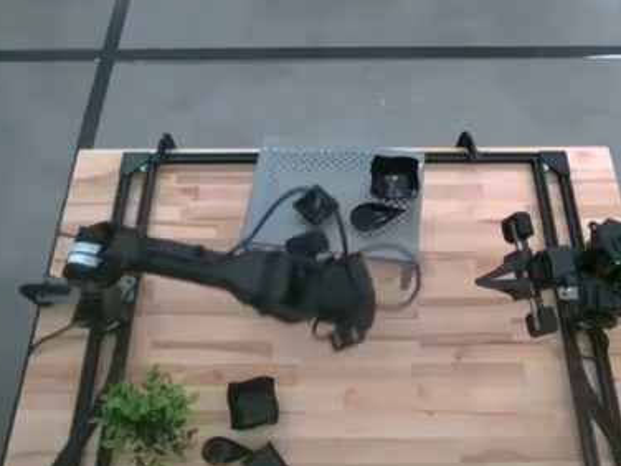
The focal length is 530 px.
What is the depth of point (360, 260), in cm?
74.3
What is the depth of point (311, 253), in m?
0.793
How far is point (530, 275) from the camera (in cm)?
80.7
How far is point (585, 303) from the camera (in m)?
0.917
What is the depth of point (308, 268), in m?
0.678
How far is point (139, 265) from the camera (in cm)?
63.8
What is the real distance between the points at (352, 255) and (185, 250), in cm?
23.1
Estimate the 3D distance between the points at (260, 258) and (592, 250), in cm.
48.0
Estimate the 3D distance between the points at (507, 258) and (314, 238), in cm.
30.6
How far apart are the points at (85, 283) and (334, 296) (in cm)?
32.0
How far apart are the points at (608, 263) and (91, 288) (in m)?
0.712
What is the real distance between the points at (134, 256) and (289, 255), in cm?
18.9
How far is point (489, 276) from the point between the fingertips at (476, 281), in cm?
2.1
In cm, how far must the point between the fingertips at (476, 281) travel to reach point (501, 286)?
3.7
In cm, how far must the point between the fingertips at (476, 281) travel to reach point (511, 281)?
5.1
